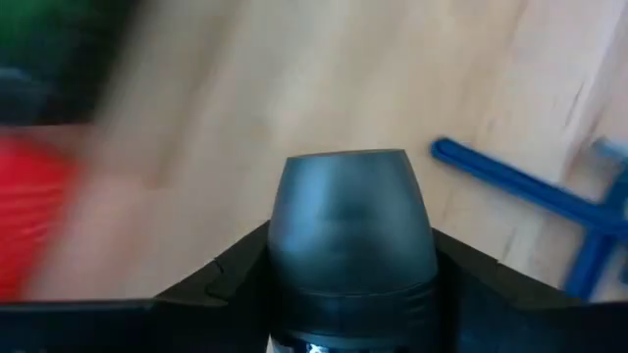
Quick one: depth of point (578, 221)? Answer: 14 cm, roughly.
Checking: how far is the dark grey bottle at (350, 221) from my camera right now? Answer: That's 7 cm.
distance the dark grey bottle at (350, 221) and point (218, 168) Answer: About 10 cm apart.
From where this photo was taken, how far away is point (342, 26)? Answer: Somewhere near 16 cm.
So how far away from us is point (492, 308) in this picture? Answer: About 6 cm.
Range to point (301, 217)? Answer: Around 8 cm.
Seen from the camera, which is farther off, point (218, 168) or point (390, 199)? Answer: Point (218, 168), by depth.
